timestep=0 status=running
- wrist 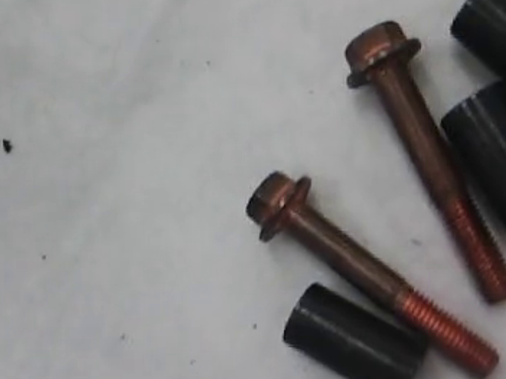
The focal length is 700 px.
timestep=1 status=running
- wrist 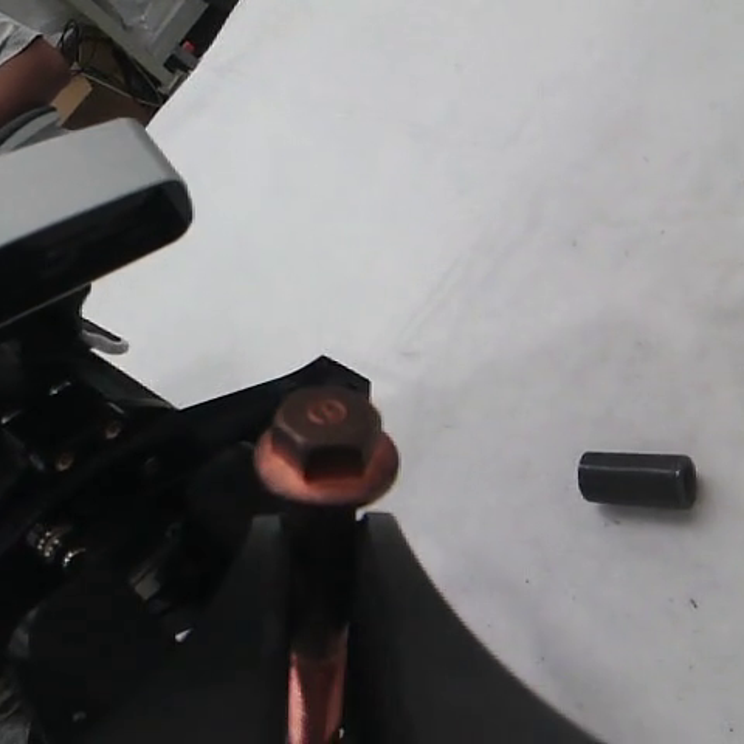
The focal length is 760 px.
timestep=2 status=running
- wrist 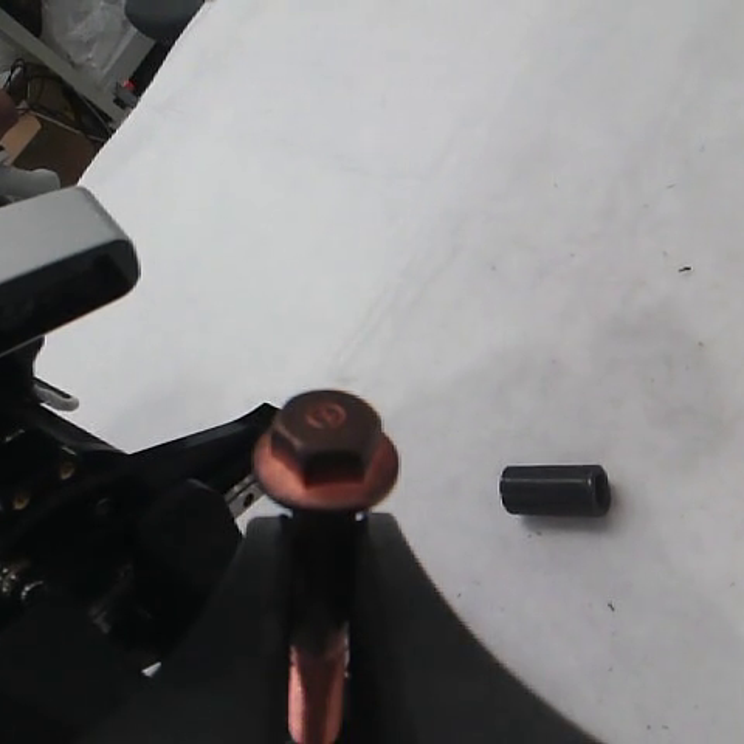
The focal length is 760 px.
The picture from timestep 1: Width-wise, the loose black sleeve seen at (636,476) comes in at 0.017 m.
